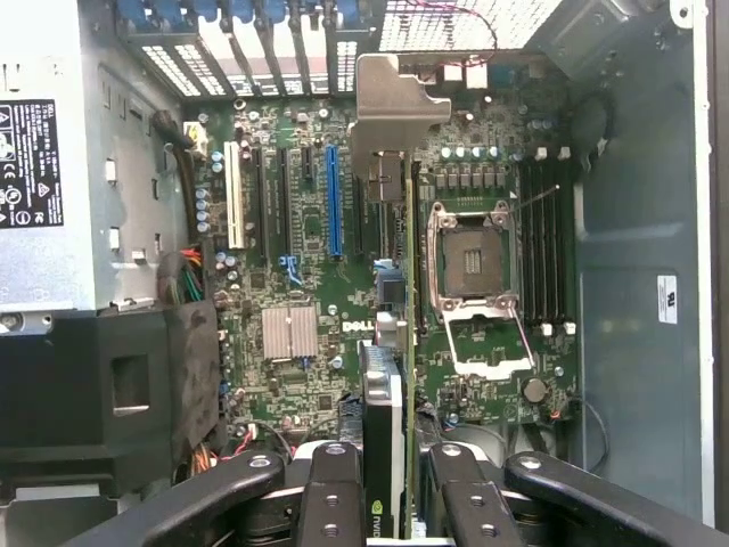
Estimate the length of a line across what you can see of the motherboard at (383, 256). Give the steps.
Physical span ≈ 31.0 cm
Opposite edges: (206, 269), (571, 243)
Apparent span = sqrt((571 - 206)^2 + (269 - 243)^2) = 366 px
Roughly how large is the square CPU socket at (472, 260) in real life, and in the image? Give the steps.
Physical span ≈ 5.9 cm
Opposite edges: (472, 227), (472, 296)
Apparent span = 296 - 227 = 69 px
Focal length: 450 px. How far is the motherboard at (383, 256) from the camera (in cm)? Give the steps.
Distance from the camera = focal length * physical span / apparent span = 450 * 31.0 / 366 = 38.1 cm
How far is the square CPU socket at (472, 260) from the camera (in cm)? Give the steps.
Distance from the camera = focal length * physical span / apparent span = 450 * 5.9 / 69 = 38.5 cm
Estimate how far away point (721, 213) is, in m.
0.240
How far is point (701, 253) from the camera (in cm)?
24.2
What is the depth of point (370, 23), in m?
0.271
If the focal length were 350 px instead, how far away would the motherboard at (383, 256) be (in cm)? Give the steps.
Distance from the camera = focal length * physical span / apparent span = 350 * 31.0 / 366 = 29.6 cm
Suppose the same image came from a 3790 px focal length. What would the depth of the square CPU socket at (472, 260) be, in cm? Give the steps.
Distance from the camera = focal length * physical span / apparent span = 3790 * 5.9 / 69 = 324.1 cm
